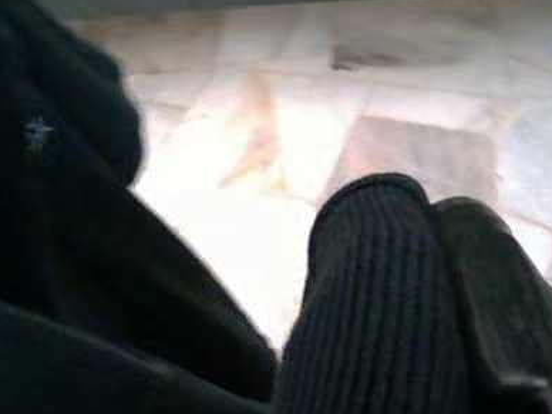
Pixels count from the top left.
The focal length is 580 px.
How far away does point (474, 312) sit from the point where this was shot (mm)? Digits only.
62
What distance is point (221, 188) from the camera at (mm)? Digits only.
1007
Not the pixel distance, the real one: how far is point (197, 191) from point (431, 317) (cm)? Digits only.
97.0
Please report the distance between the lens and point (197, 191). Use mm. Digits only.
1017
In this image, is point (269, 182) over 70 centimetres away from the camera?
yes
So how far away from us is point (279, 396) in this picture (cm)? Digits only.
7.2
